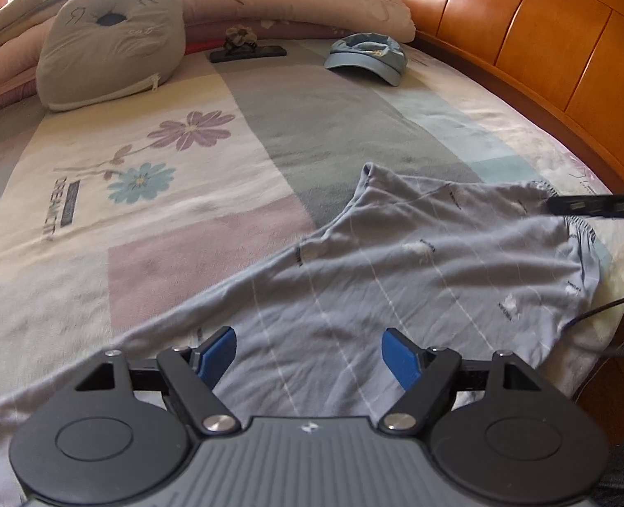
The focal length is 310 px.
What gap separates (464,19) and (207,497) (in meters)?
1.126

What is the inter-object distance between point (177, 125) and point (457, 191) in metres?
0.345

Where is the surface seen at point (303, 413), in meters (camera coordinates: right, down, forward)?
(-0.004, 0.089, 0.155)

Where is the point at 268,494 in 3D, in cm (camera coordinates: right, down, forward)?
(-0.7, 4.0, 3.9)

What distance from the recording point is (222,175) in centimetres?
28.3

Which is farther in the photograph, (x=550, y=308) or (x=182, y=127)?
(x=182, y=127)

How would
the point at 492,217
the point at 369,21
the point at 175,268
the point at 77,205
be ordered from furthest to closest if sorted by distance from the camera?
1. the point at 369,21
2. the point at 492,217
3. the point at 77,205
4. the point at 175,268

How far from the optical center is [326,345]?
7.17 inches

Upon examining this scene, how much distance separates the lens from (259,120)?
0.360 metres

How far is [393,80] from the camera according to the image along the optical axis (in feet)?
1.714

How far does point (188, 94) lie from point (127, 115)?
10.0 cm

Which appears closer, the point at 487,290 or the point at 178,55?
the point at 487,290

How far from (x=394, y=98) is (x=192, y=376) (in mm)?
529

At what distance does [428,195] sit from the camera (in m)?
0.283

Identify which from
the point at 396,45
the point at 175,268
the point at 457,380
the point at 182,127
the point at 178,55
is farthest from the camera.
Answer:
the point at 396,45

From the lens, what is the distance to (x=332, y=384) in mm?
168

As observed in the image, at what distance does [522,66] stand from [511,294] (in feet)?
2.532

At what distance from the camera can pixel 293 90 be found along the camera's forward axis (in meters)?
0.431

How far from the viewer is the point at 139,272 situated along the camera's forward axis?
203mm

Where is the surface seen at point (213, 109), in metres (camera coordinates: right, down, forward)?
(-0.135, -0.199, 0.373)

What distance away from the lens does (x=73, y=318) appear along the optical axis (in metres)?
0.168

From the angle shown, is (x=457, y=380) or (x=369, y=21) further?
(x=369, y=21)

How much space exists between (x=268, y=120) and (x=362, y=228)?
0.212 metres
